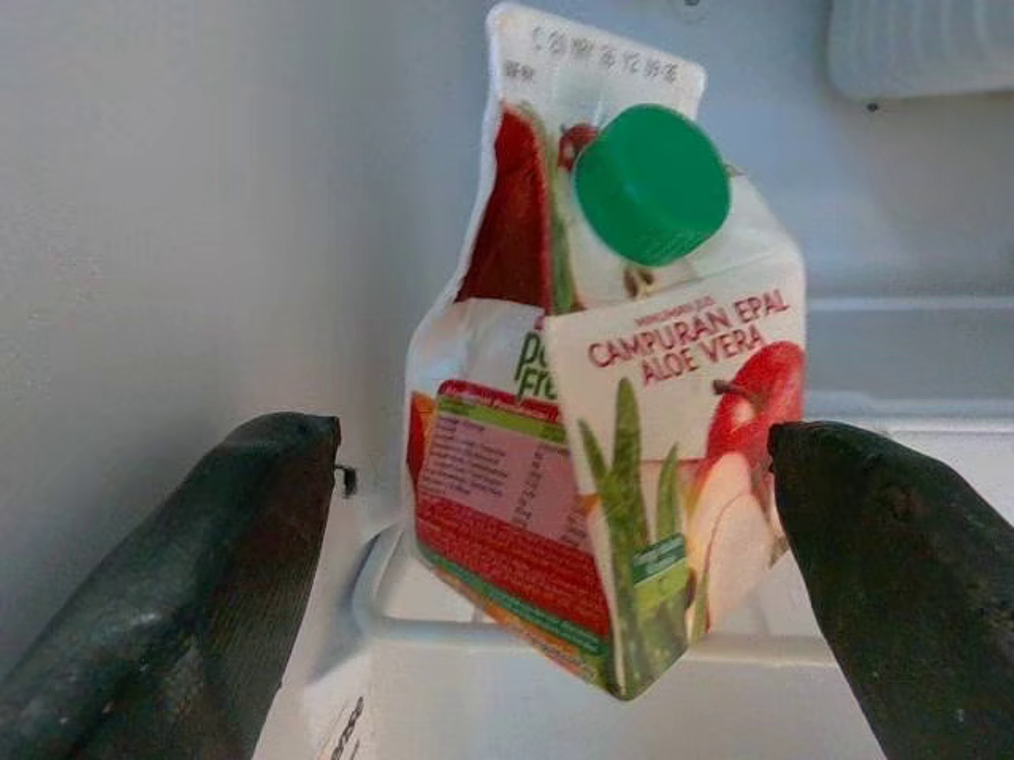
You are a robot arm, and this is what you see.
Question: I'm curious how wide the snack packet is.
Answer: The snack packet: about 0.074 m.

Question: How far is the green round cap seen at (x=650, y=178) away from the snack packet seen at (x=607, y=352)?
Answer: ~0.029 m

Question: Edge to edge, how wide is the green round cap?
Answer: roughly 0.024 m

Question: how big is the snack packet lengthwise
Answer: around 0.110 m

